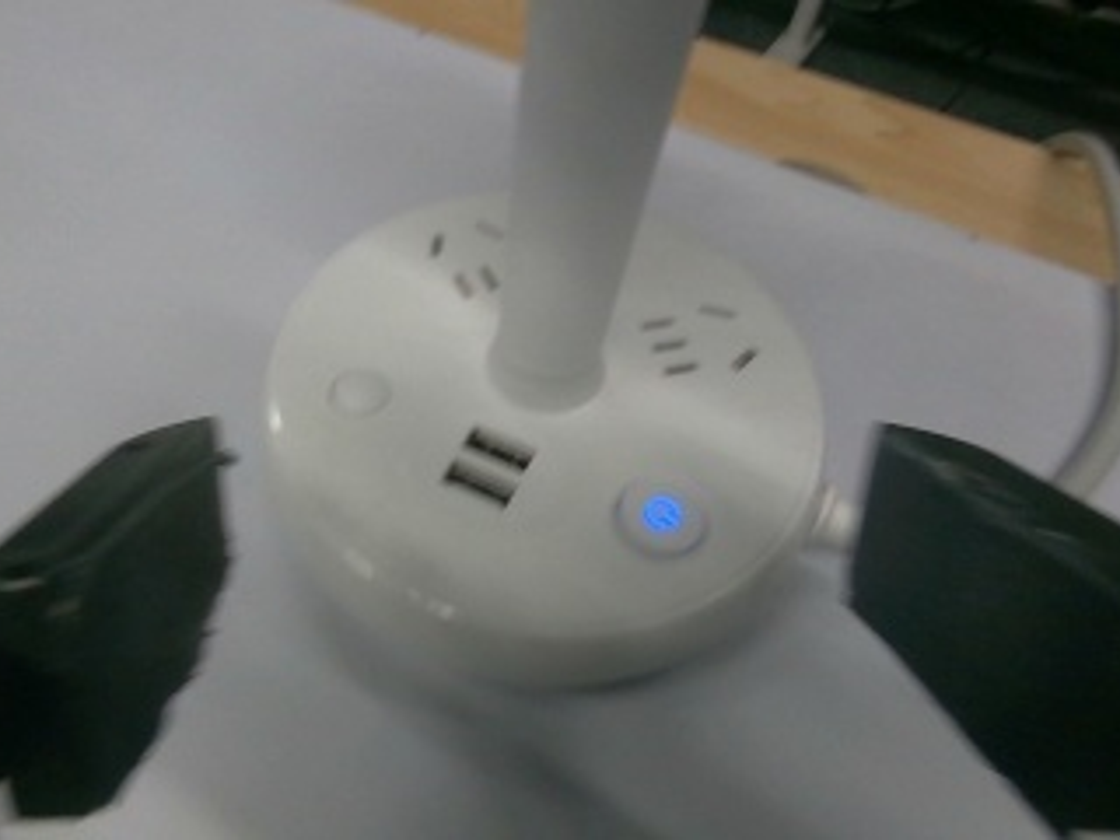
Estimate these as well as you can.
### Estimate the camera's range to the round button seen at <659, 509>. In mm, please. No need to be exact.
Around 138 mm

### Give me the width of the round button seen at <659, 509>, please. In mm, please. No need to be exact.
Around 16 mm

